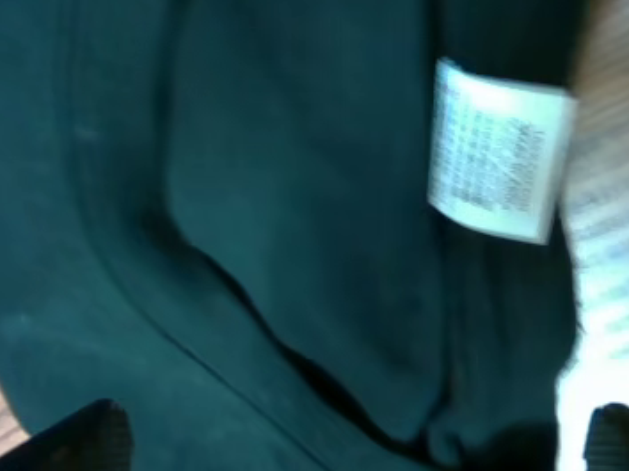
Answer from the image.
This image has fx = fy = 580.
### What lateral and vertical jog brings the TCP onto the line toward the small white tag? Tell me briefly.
36 millimeters right and 34 millimeters up, then it's aligned.

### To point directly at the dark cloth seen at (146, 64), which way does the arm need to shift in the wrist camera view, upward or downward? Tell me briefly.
Up in the wrist-cam view.

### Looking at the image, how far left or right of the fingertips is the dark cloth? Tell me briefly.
Probably 63 millimeters left.

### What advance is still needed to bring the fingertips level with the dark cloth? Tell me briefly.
Still 103 millimeters.

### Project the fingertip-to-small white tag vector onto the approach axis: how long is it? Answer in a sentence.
It's 70 millimeters.

